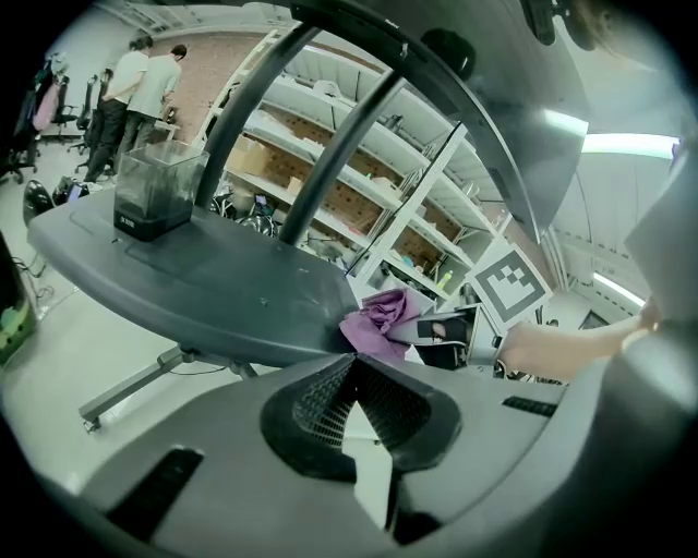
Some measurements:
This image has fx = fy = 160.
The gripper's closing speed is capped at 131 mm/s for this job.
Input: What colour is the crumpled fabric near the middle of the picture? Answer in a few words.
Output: Purple
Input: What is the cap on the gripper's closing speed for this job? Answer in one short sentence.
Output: The gripper's closing speed is capped at 131 mm/s.
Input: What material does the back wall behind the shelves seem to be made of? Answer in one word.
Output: Brick
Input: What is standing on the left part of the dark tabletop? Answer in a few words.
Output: A clear, open-topped container
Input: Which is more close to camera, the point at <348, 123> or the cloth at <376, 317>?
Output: The cloth at <376, 317>.
